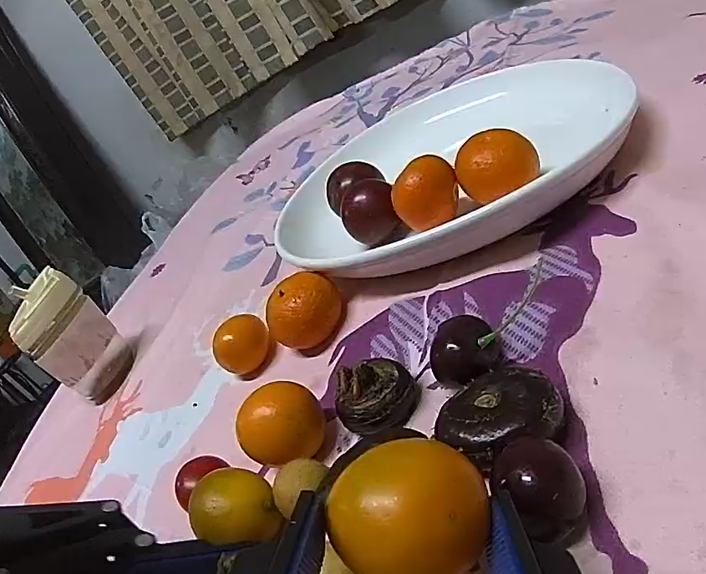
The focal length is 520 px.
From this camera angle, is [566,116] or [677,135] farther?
[566,116]

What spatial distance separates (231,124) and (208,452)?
52.43 inches

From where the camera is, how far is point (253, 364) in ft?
0.980

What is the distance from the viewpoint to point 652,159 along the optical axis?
233mm

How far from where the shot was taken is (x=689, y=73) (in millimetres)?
286

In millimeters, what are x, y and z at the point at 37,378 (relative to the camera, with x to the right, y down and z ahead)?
(-2054, 494, 2841)

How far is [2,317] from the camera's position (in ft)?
7.755

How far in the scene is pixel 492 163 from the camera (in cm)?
25.2

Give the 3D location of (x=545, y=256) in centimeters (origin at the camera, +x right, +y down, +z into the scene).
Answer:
(8.7, -1.6, 22.4)

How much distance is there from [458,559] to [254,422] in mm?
127

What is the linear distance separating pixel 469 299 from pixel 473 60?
1.435 ft

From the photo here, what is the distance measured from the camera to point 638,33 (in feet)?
1.311

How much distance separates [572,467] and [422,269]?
0.161 m

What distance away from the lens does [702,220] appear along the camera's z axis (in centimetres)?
18.2

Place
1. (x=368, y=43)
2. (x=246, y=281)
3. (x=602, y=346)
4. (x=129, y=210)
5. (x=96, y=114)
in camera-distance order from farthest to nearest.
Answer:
(x=129, y=210) → (x=96, y=114) → (x=368, y=43) → (x=246, y=281) → (x=602, y=346)

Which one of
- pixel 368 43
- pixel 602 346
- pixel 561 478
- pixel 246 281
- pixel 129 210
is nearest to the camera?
pixel 561 478

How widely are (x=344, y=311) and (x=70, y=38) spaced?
165.0cm

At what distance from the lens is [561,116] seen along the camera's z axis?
330 millimetres

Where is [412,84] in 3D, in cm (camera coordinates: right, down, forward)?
(6.8, -25.6, 60.9)

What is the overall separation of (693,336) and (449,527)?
0.370ft

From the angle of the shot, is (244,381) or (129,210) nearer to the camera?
(244,381)

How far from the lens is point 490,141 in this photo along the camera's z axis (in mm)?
257

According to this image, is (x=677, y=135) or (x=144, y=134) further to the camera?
(x=144, y=134)
